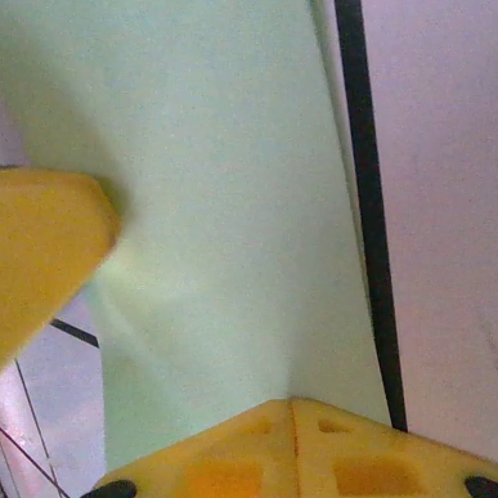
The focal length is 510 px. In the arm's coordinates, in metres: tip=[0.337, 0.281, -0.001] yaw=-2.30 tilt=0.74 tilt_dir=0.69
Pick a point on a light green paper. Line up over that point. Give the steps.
Light green paper: at (152, 53)
Spot straight below the gripper: (299, 427)
Error right in the image: about -0.029 m
Error up in the image: about 0.065 m
Image right, in the arm's axes = (cos(yaw), sin(yaw)) = (cos(-2.30), sin(-2.30)) = (-0.666, -0.746)
Image up, in the arm's axes = (-sin(yaw), cos(yaw)) = (0.746, -0.666)
Move = error right * image right + error up * image up = -0.029 * (-0.666, -0.746) + 0.065 * (0.746, -0.666) = (0.068, -0.022) m
Target = tip + move = (0.337, 0.281) + (0.068, -0.022) = (0.405, 0.259) m
Length of the move = sqrt(0.068^2 + (-0.022)^2) = 0.071 m
Lined up to begin with (within 0.02 m)? 0.071 >= 0.02, so no
